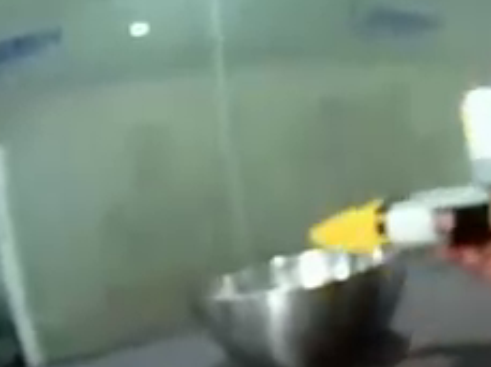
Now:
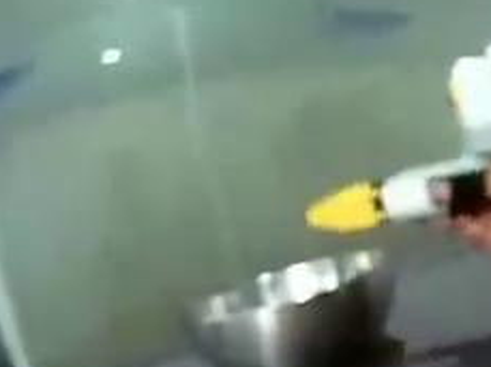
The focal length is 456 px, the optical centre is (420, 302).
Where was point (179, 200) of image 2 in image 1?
[196, 179]
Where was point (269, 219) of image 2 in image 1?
[284, 205]
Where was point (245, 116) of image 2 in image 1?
[269, 103]
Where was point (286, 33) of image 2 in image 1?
[317, 24]
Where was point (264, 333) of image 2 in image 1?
[273, 316]
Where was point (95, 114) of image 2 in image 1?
[121, 86]
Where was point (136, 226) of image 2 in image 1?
[151, 201]
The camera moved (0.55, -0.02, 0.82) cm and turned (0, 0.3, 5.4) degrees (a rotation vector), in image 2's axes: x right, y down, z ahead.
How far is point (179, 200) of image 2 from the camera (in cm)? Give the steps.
Same point in image 1: (196, 179)
Lens distortion: too large to triangulate
Estimated depth ≈ 67.1 cm
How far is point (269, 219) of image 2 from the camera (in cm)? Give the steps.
Same point in image 1: (284, 205)
Lens distortion: too large to triangulate
Estimated depth ≈ 77.4 cm
